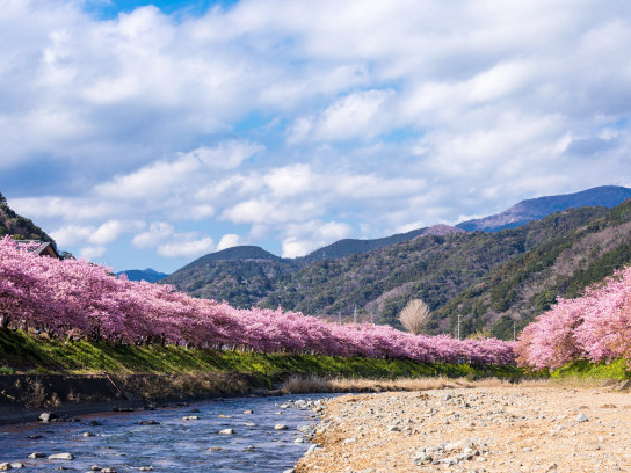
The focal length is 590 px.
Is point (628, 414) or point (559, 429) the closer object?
point (559, 429)

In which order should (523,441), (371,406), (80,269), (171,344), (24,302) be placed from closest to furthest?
(523,441) → (24,302) → (371,406) → (80,269) → (171,344)

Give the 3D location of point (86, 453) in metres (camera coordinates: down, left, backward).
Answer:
(6.26, 6.59, -16.95)

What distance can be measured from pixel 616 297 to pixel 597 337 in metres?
5.45

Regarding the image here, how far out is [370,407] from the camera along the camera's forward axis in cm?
3331

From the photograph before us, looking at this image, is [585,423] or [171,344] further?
[171,344]

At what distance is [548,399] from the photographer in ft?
103

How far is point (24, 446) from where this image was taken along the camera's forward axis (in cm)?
1740

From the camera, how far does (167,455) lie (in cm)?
1769

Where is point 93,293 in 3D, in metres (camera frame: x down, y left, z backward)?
(3.86, 14.91, -39.55)

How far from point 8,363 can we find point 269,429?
13.1 meters

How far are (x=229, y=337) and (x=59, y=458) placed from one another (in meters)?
45.2

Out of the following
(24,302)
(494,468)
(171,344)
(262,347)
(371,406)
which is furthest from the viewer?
(262,347)

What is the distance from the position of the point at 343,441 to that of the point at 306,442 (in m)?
1.82

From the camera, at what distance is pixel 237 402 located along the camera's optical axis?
40.1 meters

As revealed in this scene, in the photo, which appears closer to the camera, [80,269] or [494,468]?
[494,468]

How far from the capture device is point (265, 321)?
72203 millimetres

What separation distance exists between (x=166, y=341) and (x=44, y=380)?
34.2 m

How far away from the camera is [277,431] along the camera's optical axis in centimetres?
2438

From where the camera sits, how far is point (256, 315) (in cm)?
7315

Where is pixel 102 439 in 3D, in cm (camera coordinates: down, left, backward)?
(684, 715, -1979)

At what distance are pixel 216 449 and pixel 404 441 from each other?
6063mm

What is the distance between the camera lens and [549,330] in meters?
57.0
